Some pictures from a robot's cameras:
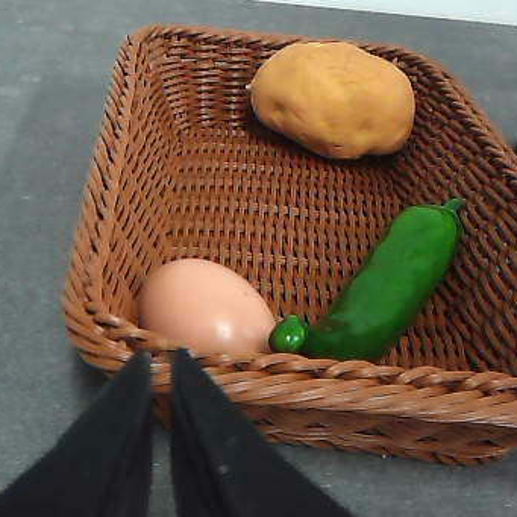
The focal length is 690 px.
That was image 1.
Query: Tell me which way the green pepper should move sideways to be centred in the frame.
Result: left
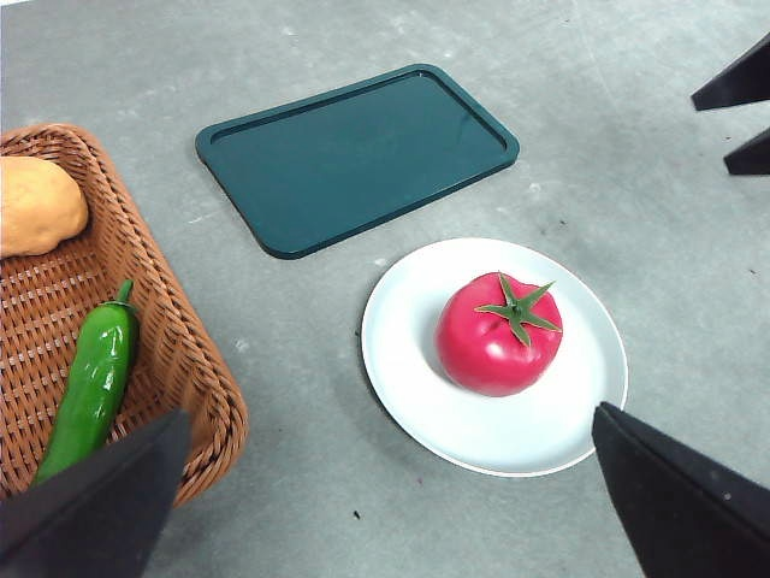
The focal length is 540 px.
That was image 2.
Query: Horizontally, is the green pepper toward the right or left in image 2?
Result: left
